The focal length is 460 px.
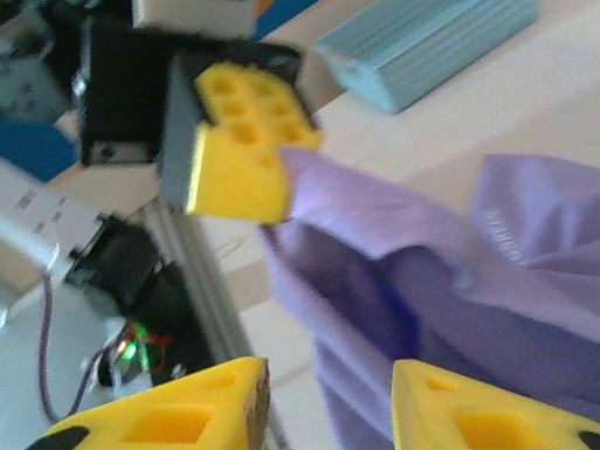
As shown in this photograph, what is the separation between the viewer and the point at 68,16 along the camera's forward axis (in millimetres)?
246

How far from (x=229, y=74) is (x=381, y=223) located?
0.09 meters

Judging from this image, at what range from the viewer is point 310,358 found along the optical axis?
1.418 ft

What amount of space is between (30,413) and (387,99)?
1.971 feet

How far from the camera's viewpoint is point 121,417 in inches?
2.70

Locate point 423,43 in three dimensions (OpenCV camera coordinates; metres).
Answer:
(0.166, -0.242, 0.599)

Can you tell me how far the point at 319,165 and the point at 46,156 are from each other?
67.9 cm

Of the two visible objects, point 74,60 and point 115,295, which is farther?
point 115,295

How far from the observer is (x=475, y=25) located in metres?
0.61

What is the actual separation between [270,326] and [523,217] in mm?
268

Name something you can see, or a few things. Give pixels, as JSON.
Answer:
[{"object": "shirt", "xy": [563, 297]}]

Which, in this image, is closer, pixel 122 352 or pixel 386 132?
pixel 122 352

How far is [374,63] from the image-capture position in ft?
2.55

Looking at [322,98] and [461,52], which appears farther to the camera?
[322,98]

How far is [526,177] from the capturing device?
1.277 feet

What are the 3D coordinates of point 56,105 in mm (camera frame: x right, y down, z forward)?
(-140, -69, 270)

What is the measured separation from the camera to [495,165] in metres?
0.42

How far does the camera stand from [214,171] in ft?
0.50
